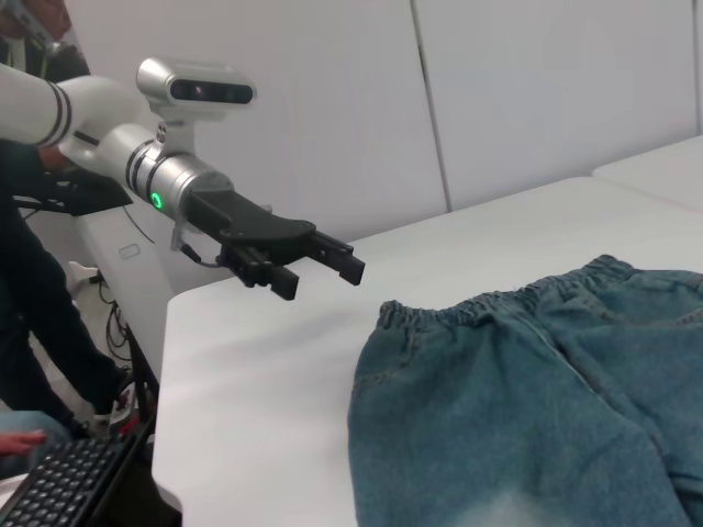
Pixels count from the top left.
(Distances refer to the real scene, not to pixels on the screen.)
The straight-line distance between the spot at <323, 494> and the spot at <194, 392> is 20.7 centimetres.
The straight-line distance between the spot at <209, 42> and the spot at <455, 83> is 30.2 centimetres.
The straight-line distance between the spot at <375, 63> and the spot at <591, 362> is 48.3 centimetres.
Between the spot at <194, 392> and the spot at <455, 83>, the one closer to the camera is the spot at <194, 392>.
Between the spot at <591, 362> and the spot at <375, 63>, the more distant from the lens is the spot at <375, 63>.
The spot at <209, 42> is at a depth of 75.4 centimetres.
Relative to the spot at <323, 494>, the spot at <427, 175> is further back by 44.0 centimetres.
